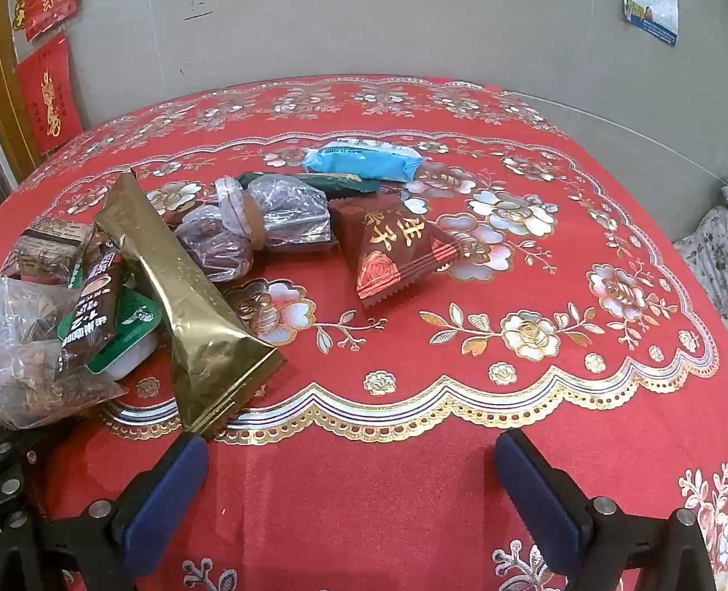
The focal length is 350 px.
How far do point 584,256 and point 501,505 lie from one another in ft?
0.54

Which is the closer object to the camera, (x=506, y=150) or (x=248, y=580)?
(x=248, y=580)

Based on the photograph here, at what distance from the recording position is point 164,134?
337 mm

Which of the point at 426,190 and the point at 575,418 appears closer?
the point at 575,418

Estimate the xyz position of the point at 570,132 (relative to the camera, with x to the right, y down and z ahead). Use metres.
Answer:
(0.433, -0.356, 0.573)

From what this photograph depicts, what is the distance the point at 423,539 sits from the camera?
0.289ft

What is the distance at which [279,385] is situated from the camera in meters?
0.13

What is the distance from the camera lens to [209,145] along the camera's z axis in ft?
0.96

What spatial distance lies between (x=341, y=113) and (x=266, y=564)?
0.39 metres

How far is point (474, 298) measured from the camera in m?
0.16

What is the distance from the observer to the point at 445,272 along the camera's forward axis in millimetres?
170

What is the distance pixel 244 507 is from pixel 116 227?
0.14 meters

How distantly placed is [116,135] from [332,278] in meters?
0.48

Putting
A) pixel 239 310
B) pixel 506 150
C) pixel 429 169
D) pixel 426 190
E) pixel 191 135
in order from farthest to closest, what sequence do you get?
pixel 191 135
pixel 506 150
pixel 429 169
pixel 426 190
pixel 239 310

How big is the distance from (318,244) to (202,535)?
13.3 cm

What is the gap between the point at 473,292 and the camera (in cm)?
16.1

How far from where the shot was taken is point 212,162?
26.4 centimetres

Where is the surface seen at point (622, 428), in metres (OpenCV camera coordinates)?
(0.115, 0.054, 0.111)

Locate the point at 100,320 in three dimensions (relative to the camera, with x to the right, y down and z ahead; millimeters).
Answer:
(-89, 6, 92)

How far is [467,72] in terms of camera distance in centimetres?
51.2

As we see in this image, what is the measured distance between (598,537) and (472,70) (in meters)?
0.67

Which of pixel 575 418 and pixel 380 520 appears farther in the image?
pixel 575 418

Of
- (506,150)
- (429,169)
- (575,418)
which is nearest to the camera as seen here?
(575,418)
